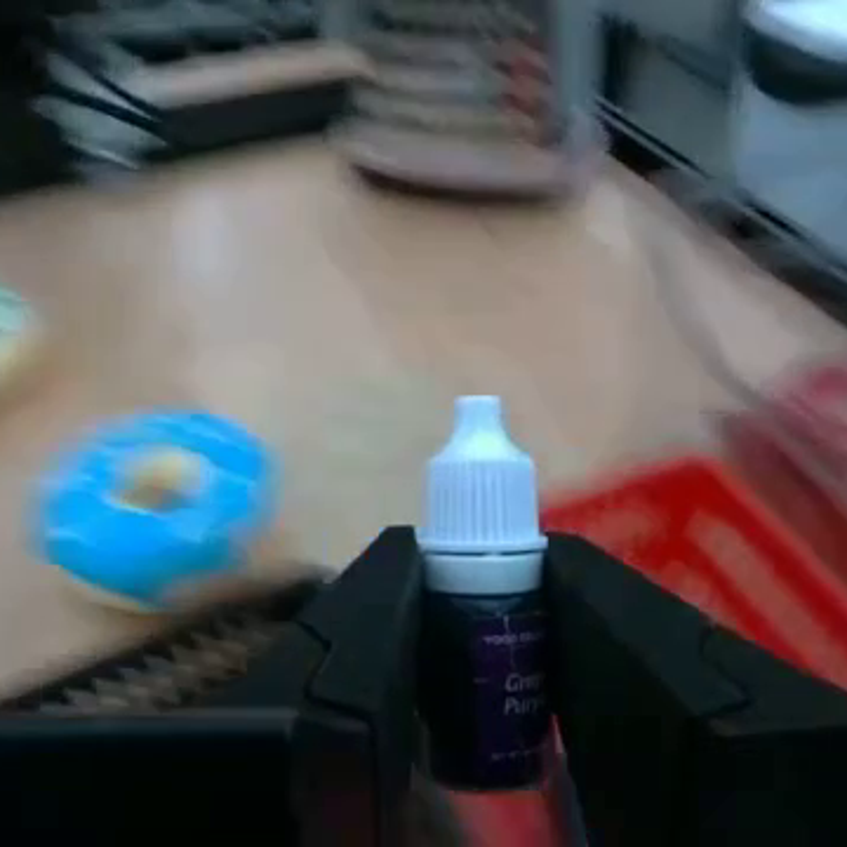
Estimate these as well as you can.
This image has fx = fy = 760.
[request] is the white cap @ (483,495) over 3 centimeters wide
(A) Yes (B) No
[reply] B
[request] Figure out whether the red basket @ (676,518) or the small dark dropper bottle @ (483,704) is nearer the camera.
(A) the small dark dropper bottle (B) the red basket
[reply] A
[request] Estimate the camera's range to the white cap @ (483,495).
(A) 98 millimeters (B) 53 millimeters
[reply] A
